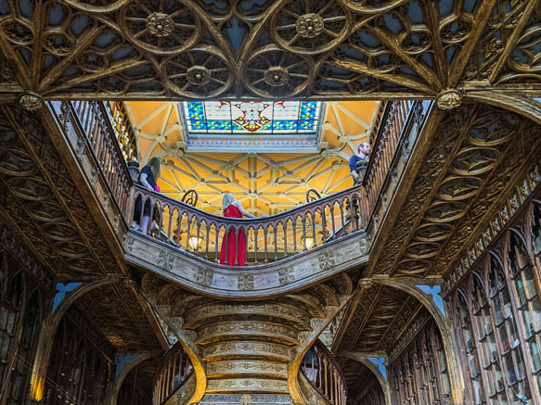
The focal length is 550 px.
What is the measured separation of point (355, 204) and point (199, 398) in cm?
436

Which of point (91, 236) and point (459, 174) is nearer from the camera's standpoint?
point (459, 174)

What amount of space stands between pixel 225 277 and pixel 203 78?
439 cm

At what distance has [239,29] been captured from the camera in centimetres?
414

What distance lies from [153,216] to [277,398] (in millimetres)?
3893

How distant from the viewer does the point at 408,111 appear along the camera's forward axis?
5.96m

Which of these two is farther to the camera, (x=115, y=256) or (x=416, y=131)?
(x=115, y=256)

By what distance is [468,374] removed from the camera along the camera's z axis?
7233 mm

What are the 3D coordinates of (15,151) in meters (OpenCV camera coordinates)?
(-2.56, -0.51, 5.40)

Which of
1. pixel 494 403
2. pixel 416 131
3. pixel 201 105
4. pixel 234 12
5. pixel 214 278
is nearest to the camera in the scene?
pixel 234 12

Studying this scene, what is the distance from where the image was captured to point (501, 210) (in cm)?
635

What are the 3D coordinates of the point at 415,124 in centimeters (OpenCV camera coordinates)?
(145, -78, 559)

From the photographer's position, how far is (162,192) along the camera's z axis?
50.6ft

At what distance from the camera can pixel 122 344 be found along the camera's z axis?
11.1 meters

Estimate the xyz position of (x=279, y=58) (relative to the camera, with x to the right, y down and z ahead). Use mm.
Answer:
(72, -1149, 4402)

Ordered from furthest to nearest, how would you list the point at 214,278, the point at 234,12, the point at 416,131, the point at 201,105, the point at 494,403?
the point at 201,105 > the point at 214,278 > the point at 494,403 > the point at 416,131 > the point at 234,12

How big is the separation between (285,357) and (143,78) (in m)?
5.83

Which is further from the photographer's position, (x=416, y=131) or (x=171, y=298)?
(x=171, y=298)

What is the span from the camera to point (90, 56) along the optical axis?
14.1 ft

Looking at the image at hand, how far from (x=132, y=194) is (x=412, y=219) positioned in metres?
4.10

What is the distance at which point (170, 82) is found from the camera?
4.61 metres

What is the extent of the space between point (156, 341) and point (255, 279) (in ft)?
12.3

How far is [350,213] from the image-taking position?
828 cm
